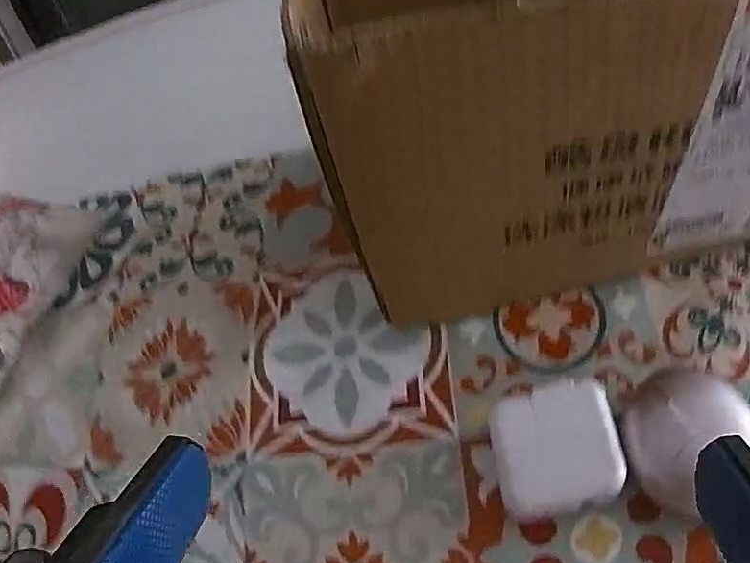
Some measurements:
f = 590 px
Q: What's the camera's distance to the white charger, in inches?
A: 7.8
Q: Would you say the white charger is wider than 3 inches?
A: no
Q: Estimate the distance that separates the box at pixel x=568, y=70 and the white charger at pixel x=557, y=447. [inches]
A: 4.9
